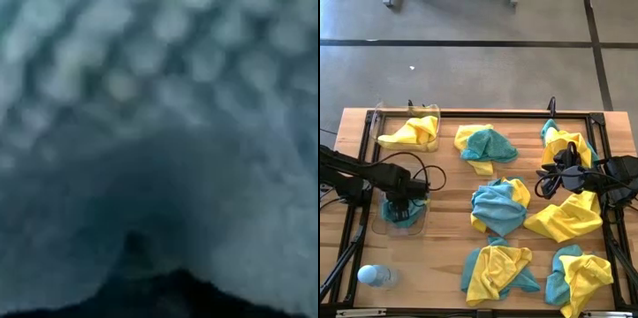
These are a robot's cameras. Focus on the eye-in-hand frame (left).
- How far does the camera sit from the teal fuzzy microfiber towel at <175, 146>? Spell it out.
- Two inches.
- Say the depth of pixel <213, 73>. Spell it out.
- Two inches.
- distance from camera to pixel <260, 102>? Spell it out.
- Two inches.
